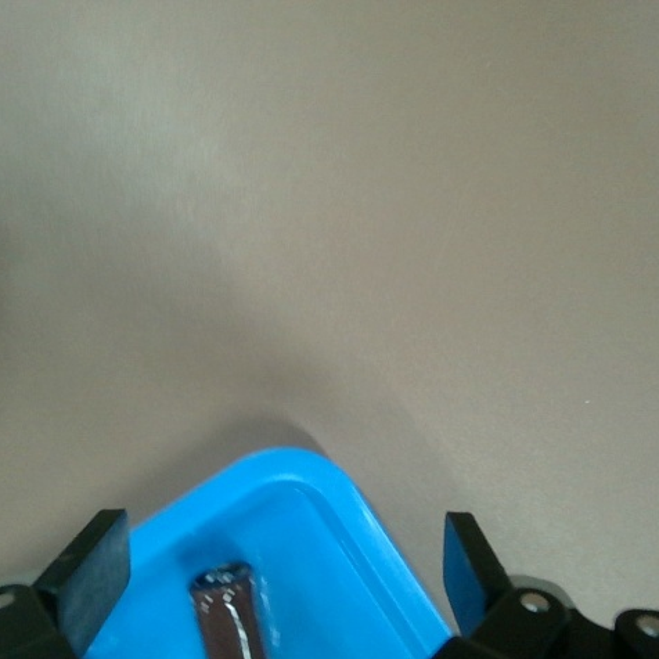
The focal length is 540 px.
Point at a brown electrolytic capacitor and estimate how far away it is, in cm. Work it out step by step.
Position in the image: (222, 591)
Edge pixels: (198, 622), (255, 612)
Apparent size = √((255 − 198)² + (622 − 612)²) = 58 px
True size ≈ 2.5 cm
Distance = focal length × true size / apparent size = 540 × 2.5 / 58 = 23.3 cm
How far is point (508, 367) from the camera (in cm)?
26.3
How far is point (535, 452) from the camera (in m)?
0.262
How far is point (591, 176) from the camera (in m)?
0.267
